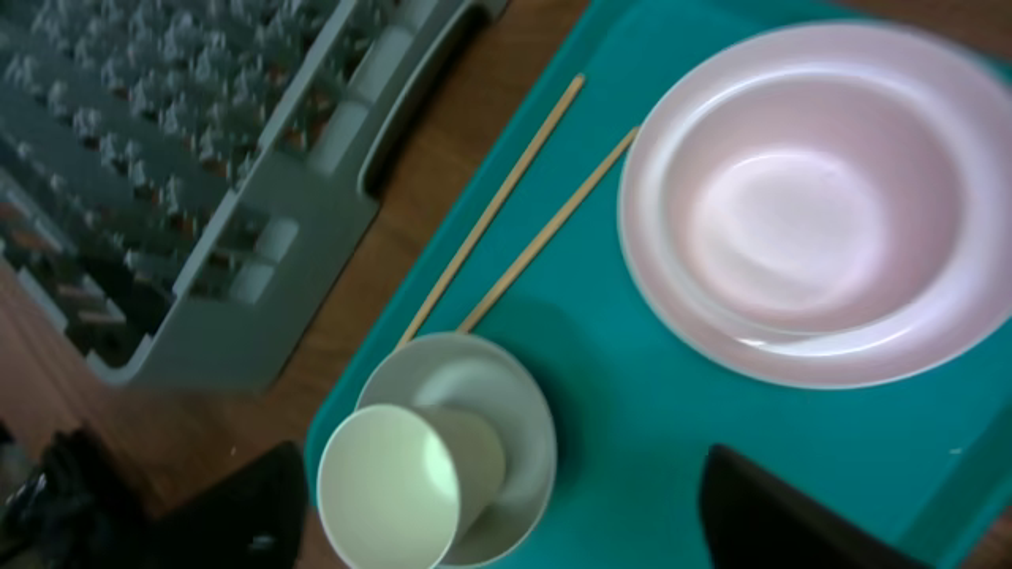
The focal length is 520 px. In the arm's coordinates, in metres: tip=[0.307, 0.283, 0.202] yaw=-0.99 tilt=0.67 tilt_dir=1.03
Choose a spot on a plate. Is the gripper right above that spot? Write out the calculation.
Plate: at (451, 370)
Going straight down, the gripper lands at: (622, 402)
Offset right in the image ≈ -0.099 m
Offset up in the image ≈ 0.016 m
Image right, in the arm's axes = (cos(yaw), sin(yaw)) = (cos(-0.99), sin(-0.99)) = (0.549, -0.836)
Image up, in the arm's axes = (-sin(yaw), cos(yaw)) = (0.836, 0.549)
Move = offset right × image right + offset up × image up = -0.099 × (0.549, -0.836) + 0.016 × (0.836, 0.549) = (-0.041, 0.092) m
Goal = tip + move = (0.307, 0.283) + (-0.041, 0.092) = (0.266, 0.375) m
Distance to move = √((-0.041)² + 0.092²) = 0.101 m
Lined up (within 0.02 m)? 0.101 ≥ 0.02, so no
